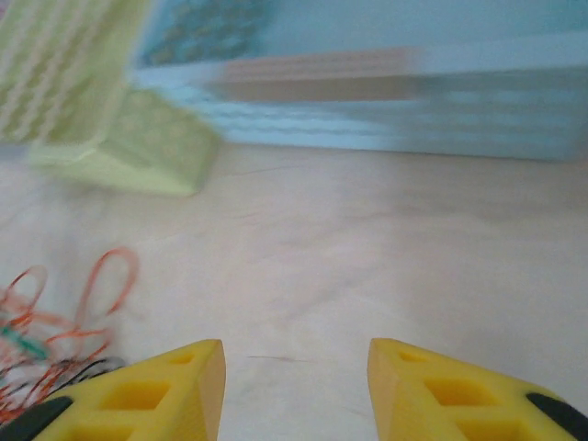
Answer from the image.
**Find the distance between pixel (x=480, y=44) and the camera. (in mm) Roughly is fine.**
I'd estimate 102 millimeters.

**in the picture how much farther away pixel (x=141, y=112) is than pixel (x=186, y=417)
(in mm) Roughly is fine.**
Looks like 129 millimeters.

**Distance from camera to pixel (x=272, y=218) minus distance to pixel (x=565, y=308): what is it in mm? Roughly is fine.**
Roughly 75 millimeters farther from the camera.

